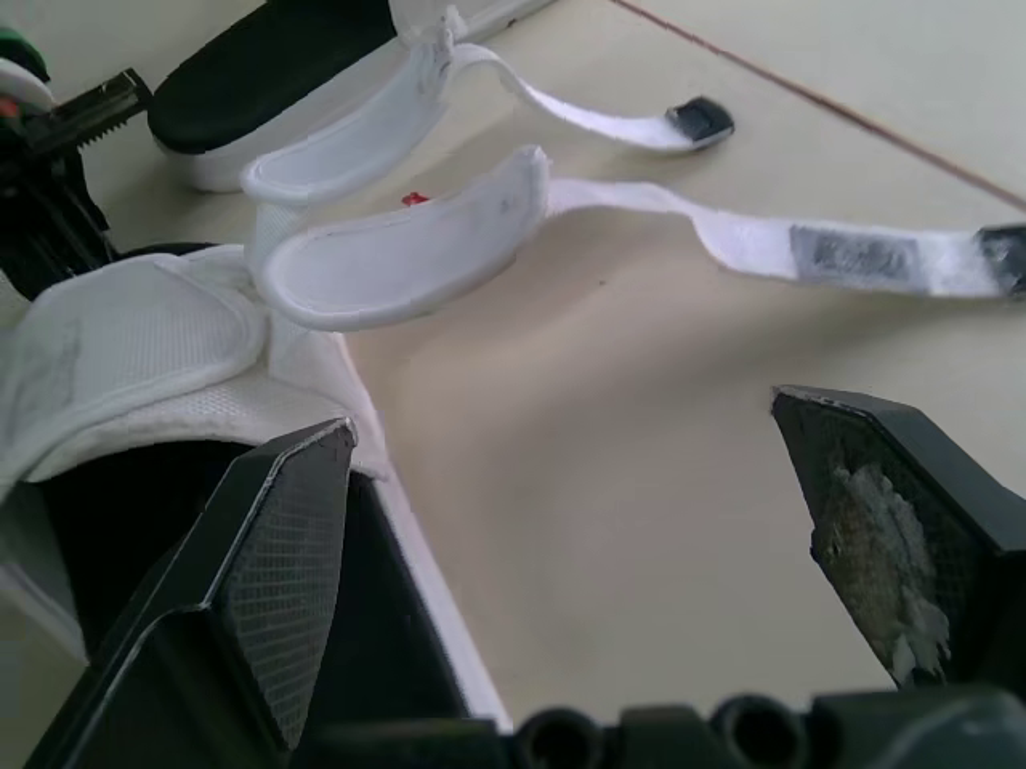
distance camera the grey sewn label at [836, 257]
About 6.3 inches from the camera.
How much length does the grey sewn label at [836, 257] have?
Somewhere around 1.2 inches.
